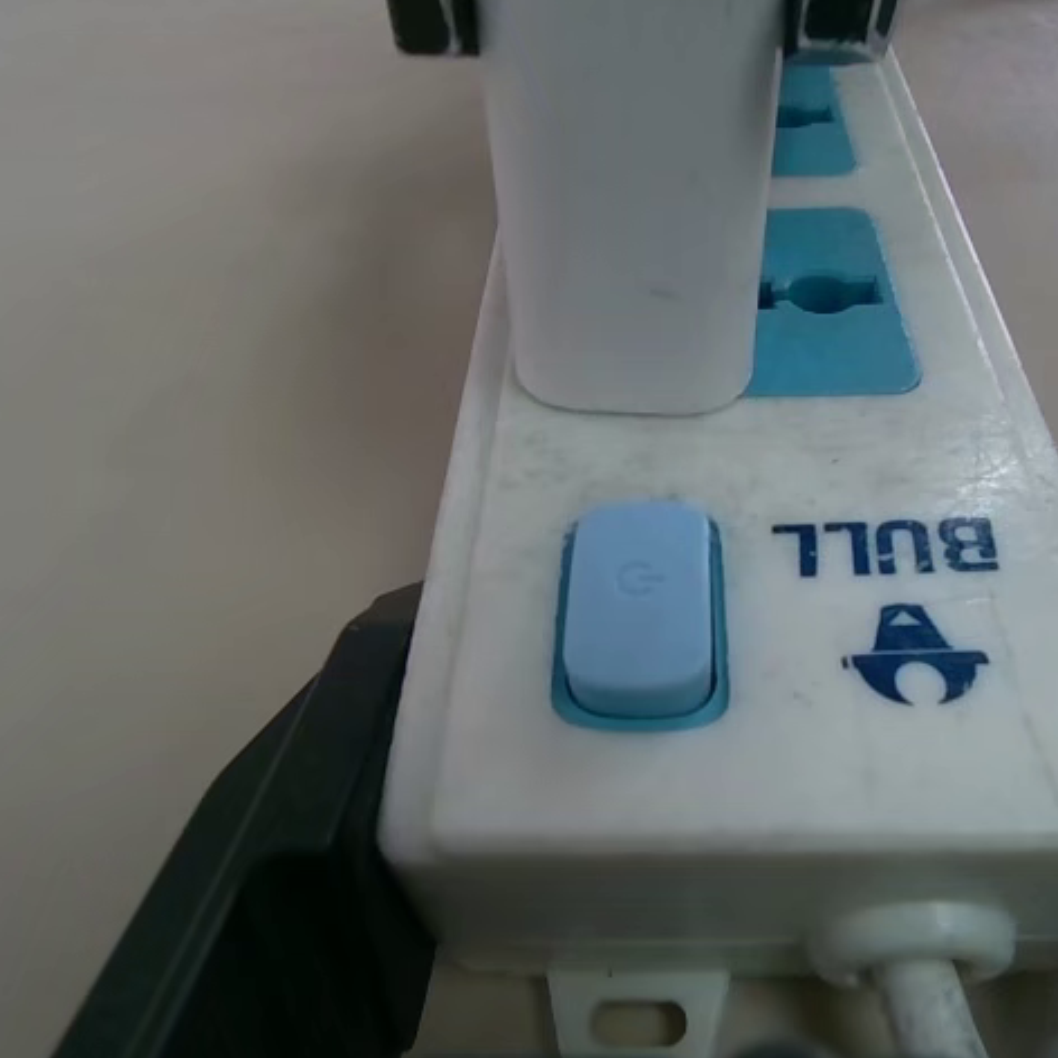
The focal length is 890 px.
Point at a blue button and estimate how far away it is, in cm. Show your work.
Location: (637, 639)
Opposite edges: (563, 609), (711, 609)
Size in the image = 711 - 563 = 148 px
Actual size ~ 1.1 cm
Distance = focal length * actual size / size in the image = 890 * 1.1 / 148 = 6.6 cm
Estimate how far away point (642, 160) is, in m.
0.07
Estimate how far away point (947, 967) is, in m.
0.07
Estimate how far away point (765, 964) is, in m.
0.07
